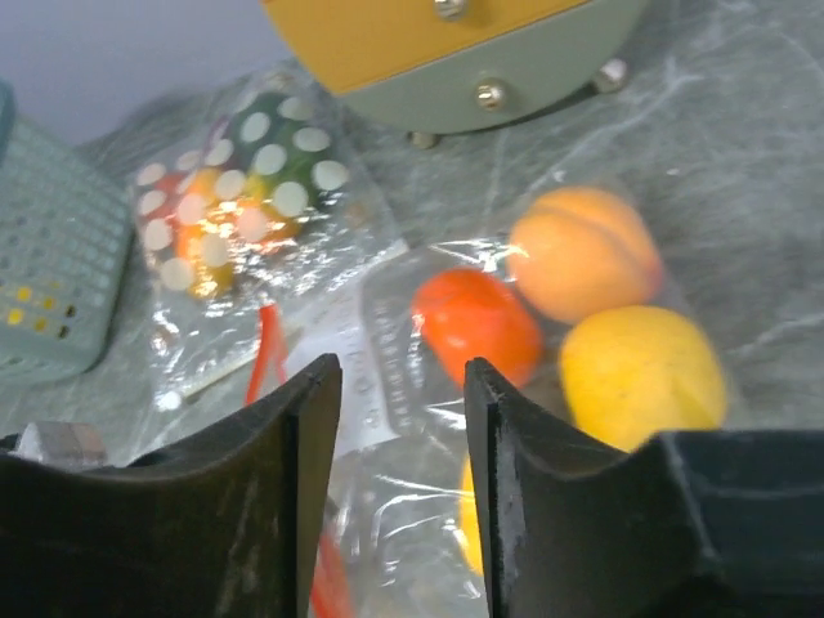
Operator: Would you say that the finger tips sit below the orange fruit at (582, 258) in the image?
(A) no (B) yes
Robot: (B)
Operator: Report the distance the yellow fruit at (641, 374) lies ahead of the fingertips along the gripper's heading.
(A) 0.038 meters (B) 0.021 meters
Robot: (A)
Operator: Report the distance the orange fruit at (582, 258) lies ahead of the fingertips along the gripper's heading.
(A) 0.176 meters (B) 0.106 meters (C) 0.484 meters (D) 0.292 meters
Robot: (B)
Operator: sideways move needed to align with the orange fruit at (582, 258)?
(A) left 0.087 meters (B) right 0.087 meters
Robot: (B)
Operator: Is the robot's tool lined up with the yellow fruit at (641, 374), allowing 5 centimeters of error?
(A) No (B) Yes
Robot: (A)
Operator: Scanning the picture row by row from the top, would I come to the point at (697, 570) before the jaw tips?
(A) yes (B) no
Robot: (B)
